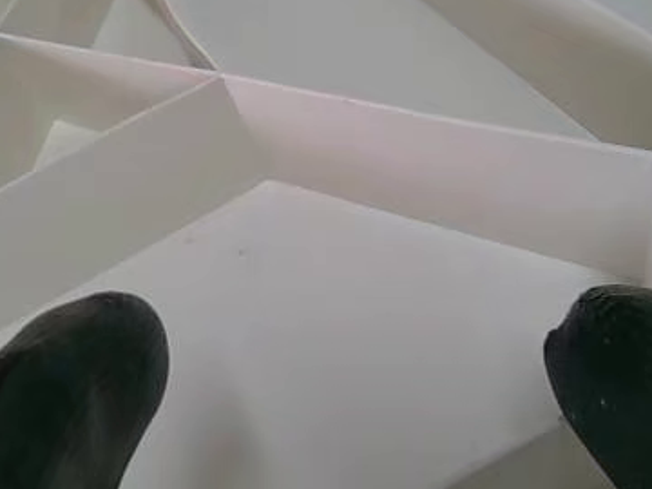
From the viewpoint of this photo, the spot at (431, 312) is 0.152 m away.
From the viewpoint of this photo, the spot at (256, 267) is 0.176 m away.
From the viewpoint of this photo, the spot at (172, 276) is 0.180 m away.
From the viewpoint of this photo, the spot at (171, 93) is 0.187 m away.
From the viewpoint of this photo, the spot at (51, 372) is 0.072 m away.
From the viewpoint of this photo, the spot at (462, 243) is 0.162 m away.
